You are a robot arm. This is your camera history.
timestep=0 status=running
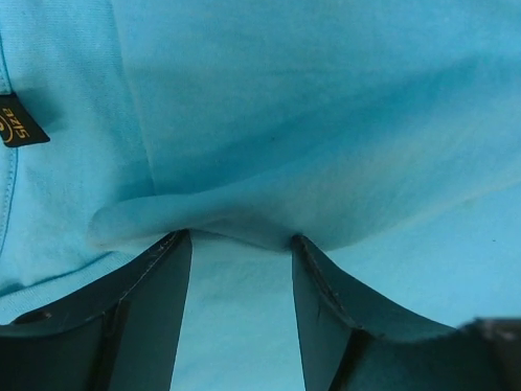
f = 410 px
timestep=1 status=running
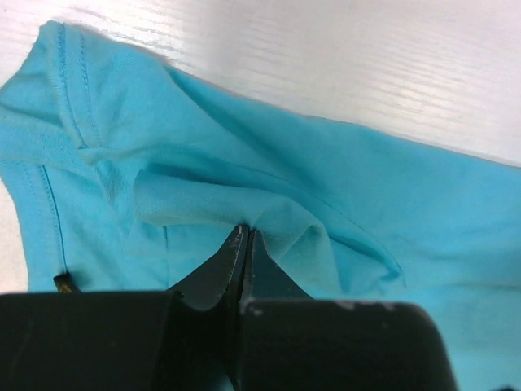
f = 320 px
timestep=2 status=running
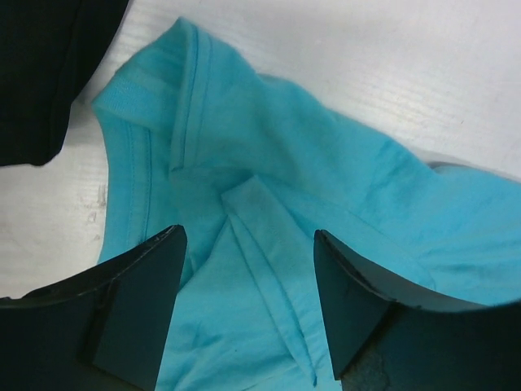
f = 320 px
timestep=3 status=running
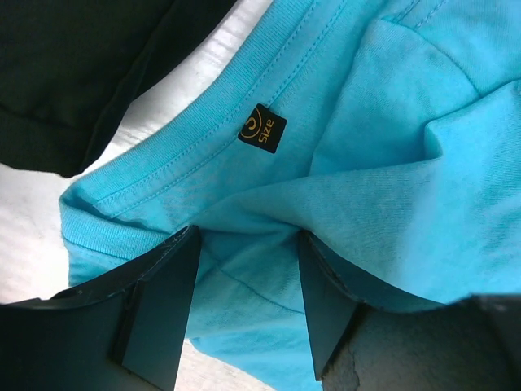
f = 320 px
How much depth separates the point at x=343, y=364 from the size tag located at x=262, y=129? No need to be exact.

6 cm

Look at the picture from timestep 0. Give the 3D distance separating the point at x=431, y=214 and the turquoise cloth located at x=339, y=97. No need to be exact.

6 cm

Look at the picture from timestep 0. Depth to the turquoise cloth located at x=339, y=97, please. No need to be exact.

13 cm

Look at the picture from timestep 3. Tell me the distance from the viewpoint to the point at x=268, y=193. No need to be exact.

14 cm

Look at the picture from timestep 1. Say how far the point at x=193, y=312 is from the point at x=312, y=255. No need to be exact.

15 cm

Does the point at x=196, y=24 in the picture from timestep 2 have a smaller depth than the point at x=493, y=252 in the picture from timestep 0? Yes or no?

yes

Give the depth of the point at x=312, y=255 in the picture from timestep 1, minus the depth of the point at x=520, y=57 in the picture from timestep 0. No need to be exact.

5 cm

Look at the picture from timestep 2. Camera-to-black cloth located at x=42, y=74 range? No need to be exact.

11 cm

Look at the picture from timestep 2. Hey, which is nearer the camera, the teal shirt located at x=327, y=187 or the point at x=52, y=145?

the point at x=52, y=145

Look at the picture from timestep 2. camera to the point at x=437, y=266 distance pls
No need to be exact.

25 cm

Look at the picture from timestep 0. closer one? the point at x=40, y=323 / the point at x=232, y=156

the point at x=40, y=323

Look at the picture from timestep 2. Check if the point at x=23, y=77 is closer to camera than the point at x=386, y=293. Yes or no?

no

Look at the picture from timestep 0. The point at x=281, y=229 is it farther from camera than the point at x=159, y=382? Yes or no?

yes

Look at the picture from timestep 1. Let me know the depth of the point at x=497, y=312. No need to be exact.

25 cm

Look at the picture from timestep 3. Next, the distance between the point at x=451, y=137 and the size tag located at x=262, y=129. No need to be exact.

8 cm

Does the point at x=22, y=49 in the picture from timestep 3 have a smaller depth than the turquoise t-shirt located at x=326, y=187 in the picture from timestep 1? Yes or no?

yes

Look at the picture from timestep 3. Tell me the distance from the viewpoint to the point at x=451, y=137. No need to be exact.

13 cm

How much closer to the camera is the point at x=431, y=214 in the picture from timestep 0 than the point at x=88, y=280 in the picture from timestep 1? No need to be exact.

3 cm

